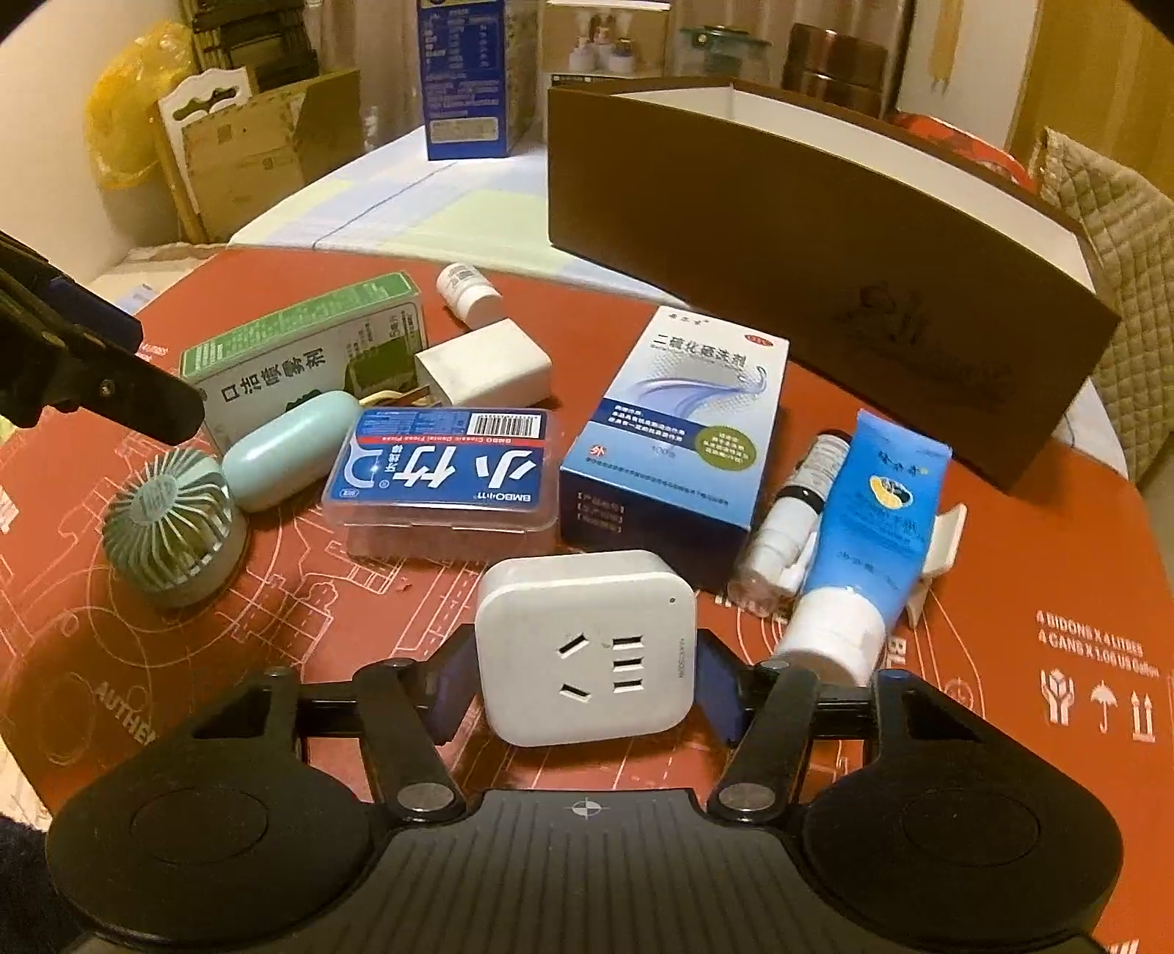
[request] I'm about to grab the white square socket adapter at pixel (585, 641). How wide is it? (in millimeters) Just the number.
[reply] 51
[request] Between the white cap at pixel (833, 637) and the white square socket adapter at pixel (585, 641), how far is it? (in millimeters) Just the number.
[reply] 64
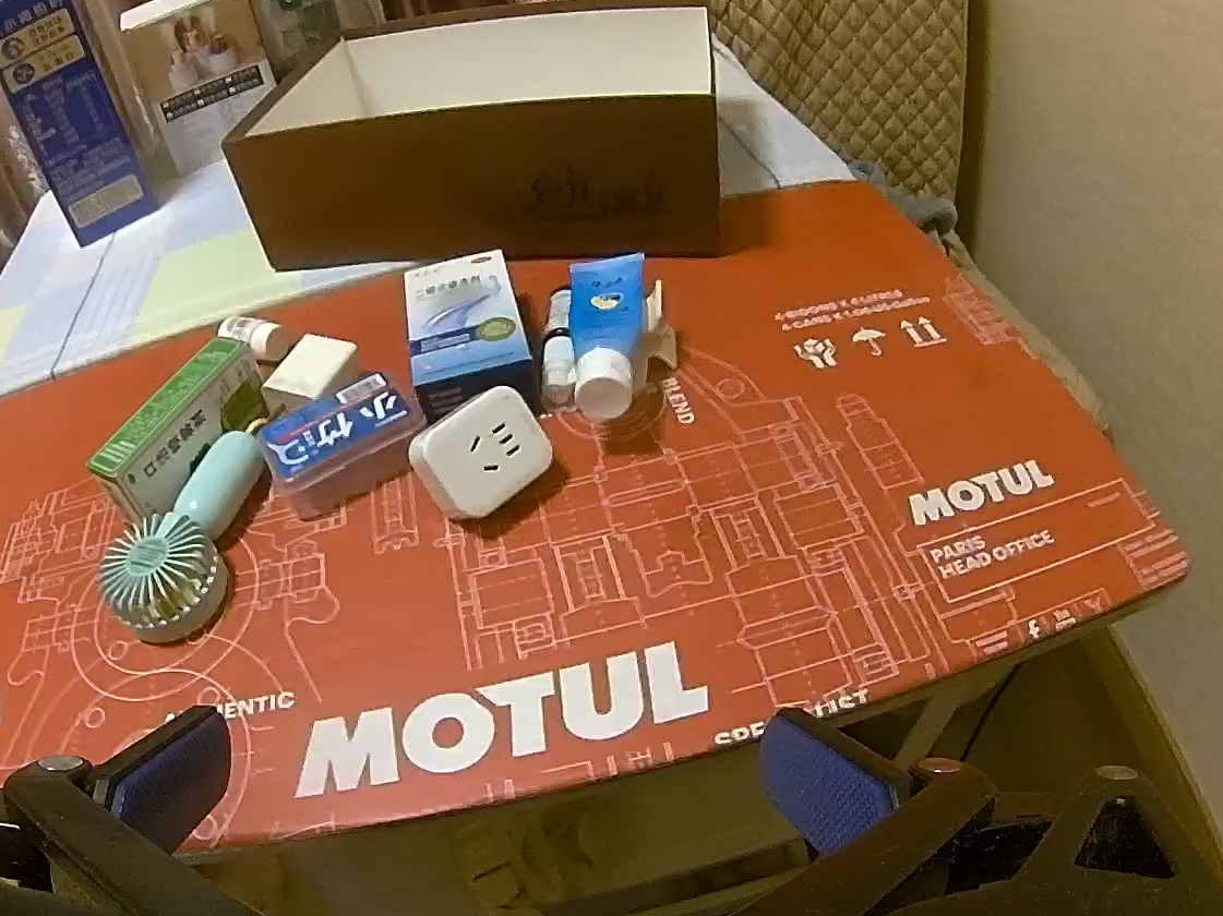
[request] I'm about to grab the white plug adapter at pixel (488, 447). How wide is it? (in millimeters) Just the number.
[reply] 63
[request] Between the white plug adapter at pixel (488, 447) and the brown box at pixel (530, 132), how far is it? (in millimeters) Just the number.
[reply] 226
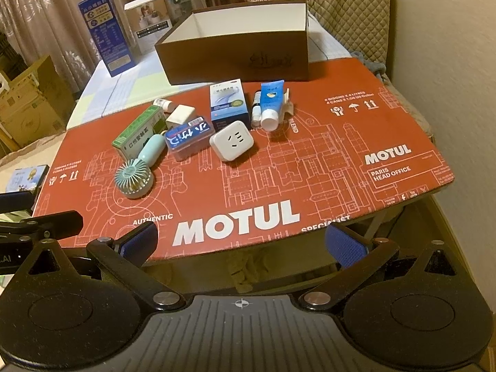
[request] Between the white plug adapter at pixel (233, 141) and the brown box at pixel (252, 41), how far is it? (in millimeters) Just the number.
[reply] 229
